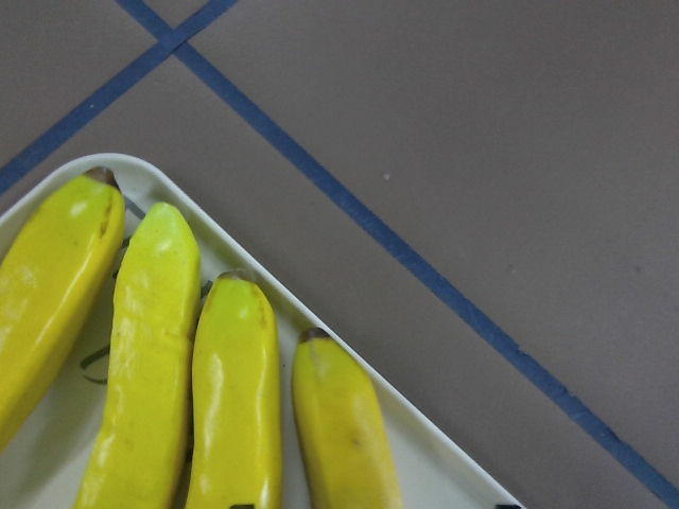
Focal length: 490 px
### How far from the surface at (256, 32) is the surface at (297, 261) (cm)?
about 12.4 centimeters

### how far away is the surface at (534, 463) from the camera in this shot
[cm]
about 23.2 centimeters

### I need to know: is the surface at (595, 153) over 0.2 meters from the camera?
yes

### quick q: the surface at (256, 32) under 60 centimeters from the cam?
yes

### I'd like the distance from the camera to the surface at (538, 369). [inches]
about 9.5 inches

